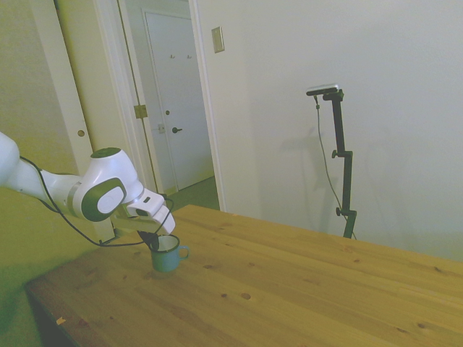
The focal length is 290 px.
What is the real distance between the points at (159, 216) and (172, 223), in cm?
5.1
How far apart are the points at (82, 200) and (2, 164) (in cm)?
17.2
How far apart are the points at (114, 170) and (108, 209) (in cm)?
8.8
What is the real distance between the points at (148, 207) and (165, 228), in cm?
7.4
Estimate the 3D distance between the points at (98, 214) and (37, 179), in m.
0.149
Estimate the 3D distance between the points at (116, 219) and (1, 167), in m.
0.389
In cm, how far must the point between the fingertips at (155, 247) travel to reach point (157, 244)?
1.8
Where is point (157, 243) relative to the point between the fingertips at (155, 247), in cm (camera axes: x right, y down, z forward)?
0.7, -1.4, -1.2
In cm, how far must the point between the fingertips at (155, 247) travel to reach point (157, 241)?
2.9
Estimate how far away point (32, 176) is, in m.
0.604
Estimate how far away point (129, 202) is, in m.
0.713
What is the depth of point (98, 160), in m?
0.644
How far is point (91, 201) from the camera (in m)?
0.605
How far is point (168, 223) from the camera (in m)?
0.751
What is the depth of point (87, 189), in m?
0.609
